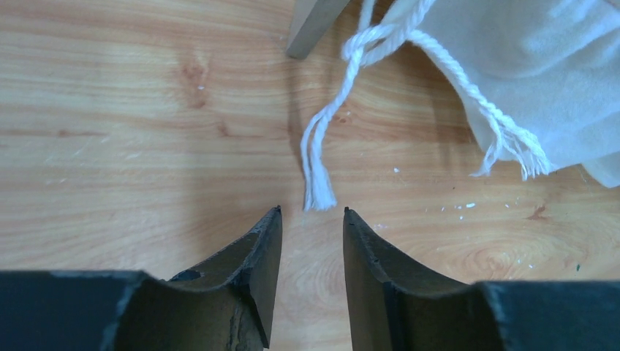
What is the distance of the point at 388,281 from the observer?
0.070m

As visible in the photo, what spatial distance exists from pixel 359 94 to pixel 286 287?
13.2 centimetres

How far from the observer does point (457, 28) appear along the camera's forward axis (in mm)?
159

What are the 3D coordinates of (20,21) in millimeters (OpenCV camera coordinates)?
(-143, -76, 151)

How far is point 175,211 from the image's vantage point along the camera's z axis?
168 mm

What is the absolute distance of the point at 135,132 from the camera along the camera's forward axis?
0.539 ft

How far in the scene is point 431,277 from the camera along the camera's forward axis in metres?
0.075

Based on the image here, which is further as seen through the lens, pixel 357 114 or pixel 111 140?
pixel 357 114

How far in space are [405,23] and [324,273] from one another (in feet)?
0.467

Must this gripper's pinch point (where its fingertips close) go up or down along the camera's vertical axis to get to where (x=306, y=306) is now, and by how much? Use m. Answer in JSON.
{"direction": "down", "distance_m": 0.059}

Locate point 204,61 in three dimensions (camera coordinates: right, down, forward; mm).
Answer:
(-64, -67, 179)

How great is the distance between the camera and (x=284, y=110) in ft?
0.635

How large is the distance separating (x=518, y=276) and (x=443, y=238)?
81mm

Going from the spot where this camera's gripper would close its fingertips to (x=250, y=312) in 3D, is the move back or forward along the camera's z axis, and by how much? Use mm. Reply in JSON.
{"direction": "back", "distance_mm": 78}

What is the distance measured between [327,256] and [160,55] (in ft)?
0.491

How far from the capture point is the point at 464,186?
0.780 ft

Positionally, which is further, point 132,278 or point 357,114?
point 357,114

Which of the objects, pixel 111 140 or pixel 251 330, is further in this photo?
pixel 111 140

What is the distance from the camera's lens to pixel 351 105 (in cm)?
21.0

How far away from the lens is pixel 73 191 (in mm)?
153

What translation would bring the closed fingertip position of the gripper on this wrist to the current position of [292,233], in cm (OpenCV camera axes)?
(-1.3, 1.6, 4.0)

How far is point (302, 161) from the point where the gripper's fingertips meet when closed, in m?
0.053

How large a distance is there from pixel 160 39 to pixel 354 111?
0.121 metres

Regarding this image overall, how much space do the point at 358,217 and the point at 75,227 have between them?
0.136 meters

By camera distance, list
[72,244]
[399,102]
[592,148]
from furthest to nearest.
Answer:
[399,102]
[592,148]
[72,244]

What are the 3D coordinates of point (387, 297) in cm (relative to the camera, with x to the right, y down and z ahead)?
(1.4, 2.4, 6.2)

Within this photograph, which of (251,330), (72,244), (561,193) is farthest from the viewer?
(561,193)
